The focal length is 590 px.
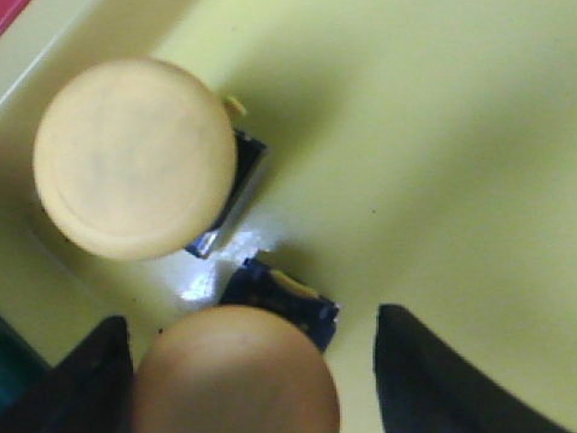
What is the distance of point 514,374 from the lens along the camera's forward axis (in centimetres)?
18.2

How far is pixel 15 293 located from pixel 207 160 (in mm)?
82

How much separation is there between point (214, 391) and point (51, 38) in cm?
10.9

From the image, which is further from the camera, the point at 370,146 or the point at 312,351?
the point at 370,146

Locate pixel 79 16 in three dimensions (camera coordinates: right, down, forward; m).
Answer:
(-0.058, -0.055, 0.160)

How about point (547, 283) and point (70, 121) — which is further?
point (547, 283)

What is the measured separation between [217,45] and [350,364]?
4.20 inches

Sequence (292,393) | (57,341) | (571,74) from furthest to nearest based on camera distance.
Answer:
(571,74) > (57,341) > (292,393)

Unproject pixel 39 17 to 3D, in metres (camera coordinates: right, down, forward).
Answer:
(-0.069, -0.055, 0.160)

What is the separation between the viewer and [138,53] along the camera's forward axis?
181 mm

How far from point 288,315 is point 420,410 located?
6.5cm

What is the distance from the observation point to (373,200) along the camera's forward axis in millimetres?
184

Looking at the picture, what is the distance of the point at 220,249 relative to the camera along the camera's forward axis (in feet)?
0.609

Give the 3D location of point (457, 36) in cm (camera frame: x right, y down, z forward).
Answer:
(5.1, -5.4, 18.3)

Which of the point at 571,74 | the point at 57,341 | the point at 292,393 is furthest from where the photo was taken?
the point at 571,74

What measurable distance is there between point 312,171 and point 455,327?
0.063 metres

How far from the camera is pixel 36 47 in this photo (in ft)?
0.524

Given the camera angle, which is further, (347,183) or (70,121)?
(347,183)

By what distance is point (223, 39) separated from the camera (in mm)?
185

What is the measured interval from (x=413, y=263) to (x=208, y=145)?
3.66 inches

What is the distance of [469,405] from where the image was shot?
0.264ft

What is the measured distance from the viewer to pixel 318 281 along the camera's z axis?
184mm

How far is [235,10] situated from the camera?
18.5 centimetres
